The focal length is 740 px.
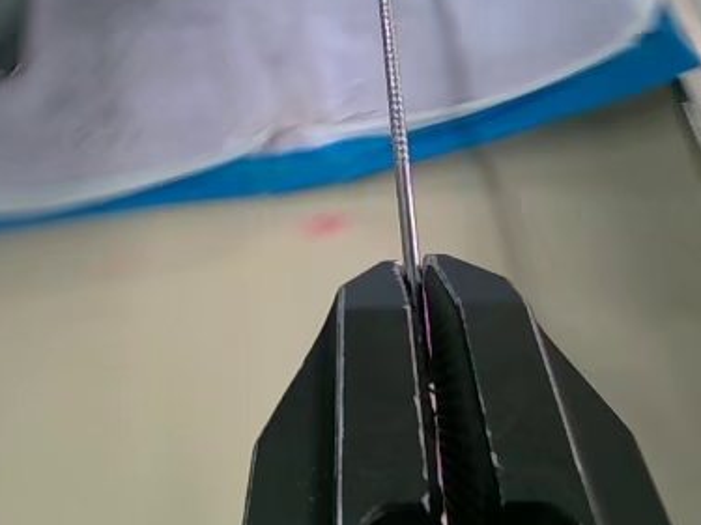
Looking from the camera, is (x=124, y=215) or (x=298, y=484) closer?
(x=298, y=484)

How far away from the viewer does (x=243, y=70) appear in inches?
6.88

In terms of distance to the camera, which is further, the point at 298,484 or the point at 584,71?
the point at 584,71

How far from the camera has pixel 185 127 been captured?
0.548 ft

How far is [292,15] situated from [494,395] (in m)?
0.139

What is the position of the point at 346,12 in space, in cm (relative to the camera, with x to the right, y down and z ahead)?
(-0.1, -6.4, 18.3)

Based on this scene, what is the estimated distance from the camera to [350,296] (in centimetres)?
8.1

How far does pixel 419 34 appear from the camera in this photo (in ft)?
0.596

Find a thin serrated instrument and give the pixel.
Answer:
[395,73]

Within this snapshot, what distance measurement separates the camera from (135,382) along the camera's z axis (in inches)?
6.07

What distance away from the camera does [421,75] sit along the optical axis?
0.581 ft

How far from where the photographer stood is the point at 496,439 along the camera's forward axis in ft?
0.207

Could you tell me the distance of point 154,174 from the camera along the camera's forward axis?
0.526 ft

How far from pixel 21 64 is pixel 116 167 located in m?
0.036

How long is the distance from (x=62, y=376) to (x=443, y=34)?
0.394ft

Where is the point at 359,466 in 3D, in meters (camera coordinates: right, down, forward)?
(0.001, 0.017, 0.061)

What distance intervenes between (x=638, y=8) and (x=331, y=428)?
15.7 centimetres
